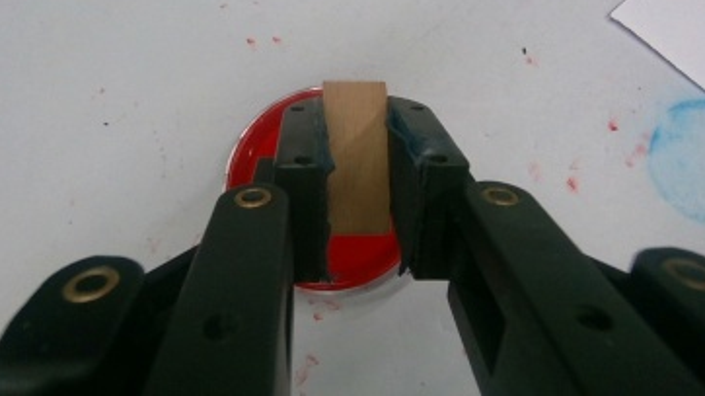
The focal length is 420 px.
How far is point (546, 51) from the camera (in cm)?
17.7
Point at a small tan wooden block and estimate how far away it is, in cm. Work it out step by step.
Pixel: (353, 98)
Opposite edges: (354, 82), (358, 232)
Apparent size = √((358 - 354)² + (232 - 82)²) = 150 px
True size ≈ 3.8 cm
Distance from the camera = focal length · true size / apparent size = 420 · 3.8 / 150 = 10.6 cm
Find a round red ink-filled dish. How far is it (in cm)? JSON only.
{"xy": [363, 254], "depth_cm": 15.0}
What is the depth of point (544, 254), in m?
0.064
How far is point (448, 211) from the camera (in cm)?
8.5
